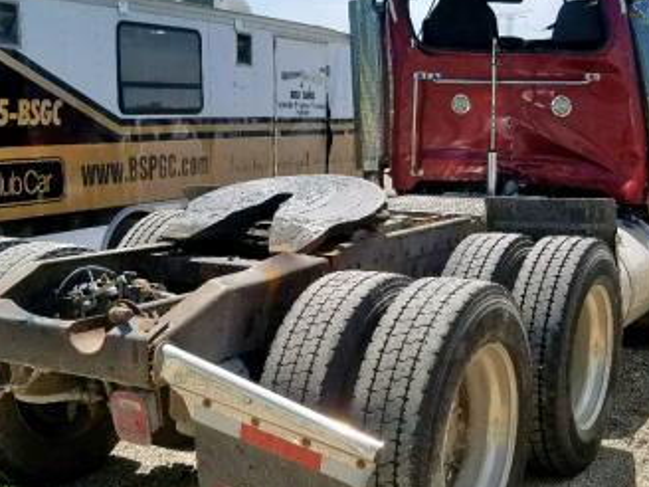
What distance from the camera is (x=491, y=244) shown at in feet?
17.1

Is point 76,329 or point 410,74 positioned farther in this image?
point 410,74

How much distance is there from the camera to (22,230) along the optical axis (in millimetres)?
7947

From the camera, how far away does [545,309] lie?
483cm

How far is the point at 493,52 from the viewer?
22.9 ft

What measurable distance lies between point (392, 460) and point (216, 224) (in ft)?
5.51

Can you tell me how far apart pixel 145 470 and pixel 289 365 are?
1.73 metres

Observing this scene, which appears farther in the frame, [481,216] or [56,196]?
[56,196]

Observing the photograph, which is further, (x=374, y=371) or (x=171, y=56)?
(x=171, y=56)

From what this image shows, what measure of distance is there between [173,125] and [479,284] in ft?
20.2

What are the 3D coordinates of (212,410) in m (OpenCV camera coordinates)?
(-0.33, 0.49, 3.15)

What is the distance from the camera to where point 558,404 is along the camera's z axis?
4.63 metres

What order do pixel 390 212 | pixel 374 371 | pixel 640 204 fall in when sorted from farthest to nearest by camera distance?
pixel 640 204
pixel 390 212
pixel 374 371

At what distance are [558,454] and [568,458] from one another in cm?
7

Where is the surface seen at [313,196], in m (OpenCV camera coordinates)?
(-0.05, -0.20, 4.67)

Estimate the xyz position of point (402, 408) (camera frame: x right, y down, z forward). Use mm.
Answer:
(238, 504, 3310)

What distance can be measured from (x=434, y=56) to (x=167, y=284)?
316 centimetres

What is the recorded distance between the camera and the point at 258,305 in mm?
3809

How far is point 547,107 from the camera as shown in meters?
6.96

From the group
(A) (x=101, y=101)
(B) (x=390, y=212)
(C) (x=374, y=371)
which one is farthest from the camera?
(A) (x=101, y=101)

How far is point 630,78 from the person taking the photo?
6.71 metres

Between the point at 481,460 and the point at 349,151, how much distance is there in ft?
30.4

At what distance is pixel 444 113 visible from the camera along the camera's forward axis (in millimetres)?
7238
